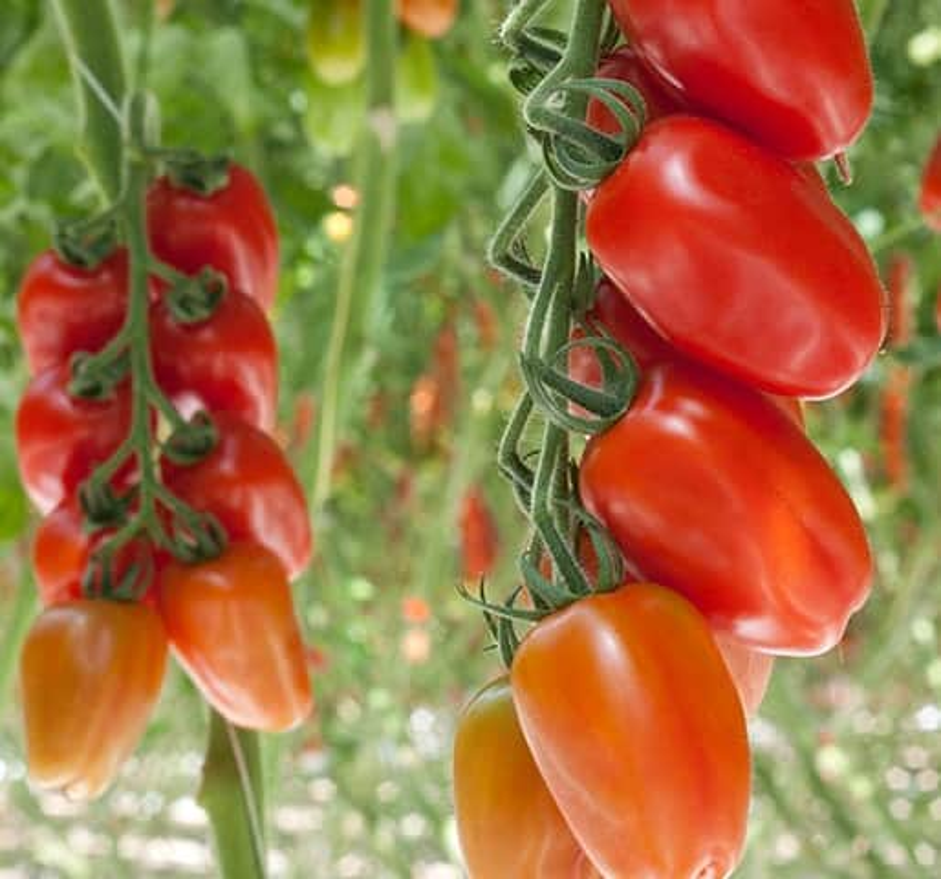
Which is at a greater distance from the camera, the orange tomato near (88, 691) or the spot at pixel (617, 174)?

Probably the orange tomato near (88, 691).

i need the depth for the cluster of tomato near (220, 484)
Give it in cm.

Approximately 68.7cm.

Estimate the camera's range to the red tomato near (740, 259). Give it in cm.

49.5cm from the camera.

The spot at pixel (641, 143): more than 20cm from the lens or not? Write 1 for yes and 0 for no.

1

